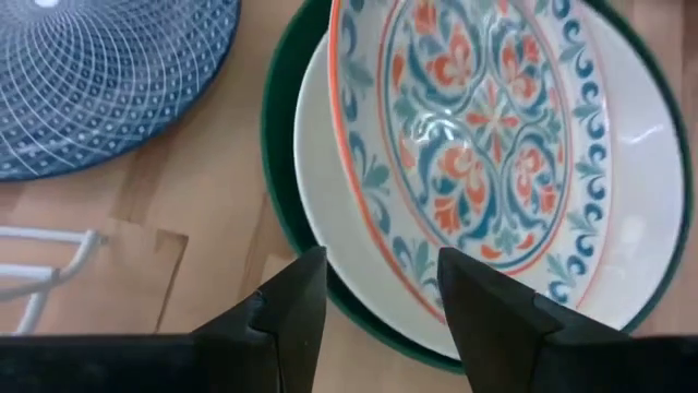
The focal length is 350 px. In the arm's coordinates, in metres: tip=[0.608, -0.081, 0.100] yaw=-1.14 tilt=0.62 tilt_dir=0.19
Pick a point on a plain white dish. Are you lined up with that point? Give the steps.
Plain white dish: pixel (326, 236)
Spot straight below the gripper: (355, 270)
Offset right in the image ≈ -0.013 m
Offset up in the image ≈ 0.015 m
Image right, in the arm's axes = (cos(yaw), sin(yaw)) = (cos(-1.14), sin(-1.14)) = (0.418, -0.909)
Image up, in the arm's axes = (-sin(yaw), cos(yaw)) = (0.909, 0.418)
Move = offset right × image right + offset up × image up = -0.013 × (0.418, -0.909) + 0.015 × (0.909, 0.418) = (0.008, 0.018) m
Goal = tip + move = (0.608, -0.081) + (0.008, 0.018) = (0.616, -0.063) m
Length of the move = √(0.008² + 0.018²) = 0.01970 m
Lined up (within 0.02 m)? 0.01970 < 0.02, so yes
